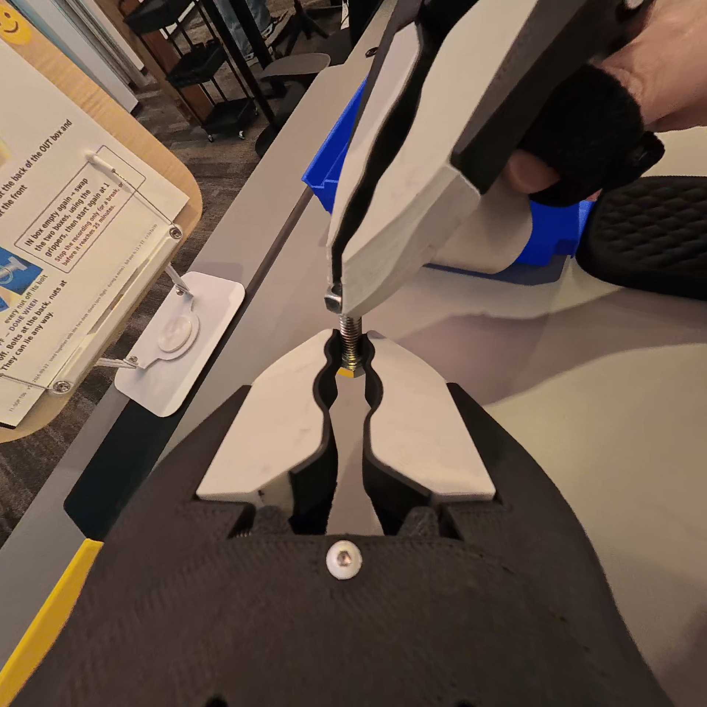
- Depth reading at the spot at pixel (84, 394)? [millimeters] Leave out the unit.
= 1660
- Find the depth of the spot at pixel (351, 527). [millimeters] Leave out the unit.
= 284
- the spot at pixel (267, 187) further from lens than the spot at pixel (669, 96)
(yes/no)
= yes
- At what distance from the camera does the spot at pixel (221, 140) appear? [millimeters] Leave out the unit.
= 2249
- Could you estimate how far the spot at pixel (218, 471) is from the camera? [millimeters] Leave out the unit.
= 68
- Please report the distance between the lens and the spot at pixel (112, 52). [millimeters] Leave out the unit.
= 3152
